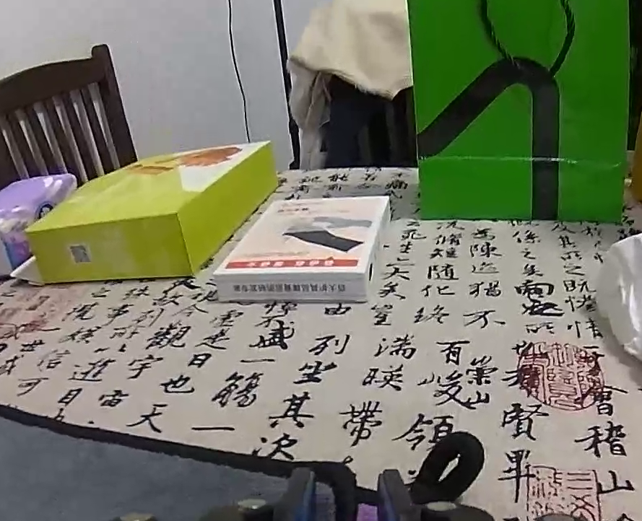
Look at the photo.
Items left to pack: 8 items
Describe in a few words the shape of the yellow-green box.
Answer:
Flat and rectangular
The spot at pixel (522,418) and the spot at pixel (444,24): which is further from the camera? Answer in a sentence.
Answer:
Of the two, the spot at pixel (522,418) and the spot at pixel (444,24), the farther is the spot at pixel (444,24).
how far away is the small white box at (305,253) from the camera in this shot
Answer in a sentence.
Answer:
Seen from the camera, the small white box at (305,253) lies at a depth of 34.5 centimetres.
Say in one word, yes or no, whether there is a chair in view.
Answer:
Yes
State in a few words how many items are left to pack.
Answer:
8 items
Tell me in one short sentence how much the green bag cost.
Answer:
I can't tell the green bag's price from the photo.
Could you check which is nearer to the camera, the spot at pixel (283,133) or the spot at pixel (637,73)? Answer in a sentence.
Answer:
When the spot at pixel (283,133) and the spot at pixel (637,73) are compared by distance to the camera, the closer is the spot at pixel (637,73).
